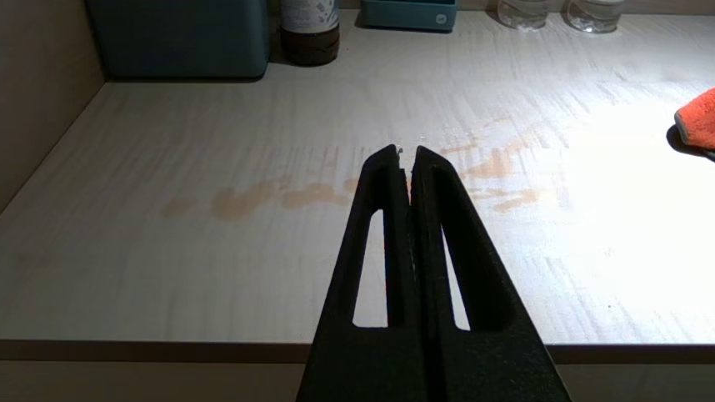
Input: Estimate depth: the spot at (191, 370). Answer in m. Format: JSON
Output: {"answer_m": 0.330}
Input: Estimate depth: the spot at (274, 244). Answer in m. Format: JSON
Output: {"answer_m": 0.376}
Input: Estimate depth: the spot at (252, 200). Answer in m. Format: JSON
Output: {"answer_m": 0.411}
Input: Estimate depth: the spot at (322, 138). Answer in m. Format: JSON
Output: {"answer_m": 0.474}
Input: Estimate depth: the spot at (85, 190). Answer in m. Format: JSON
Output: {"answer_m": 0.420}
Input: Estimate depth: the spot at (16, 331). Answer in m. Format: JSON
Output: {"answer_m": 0.320}
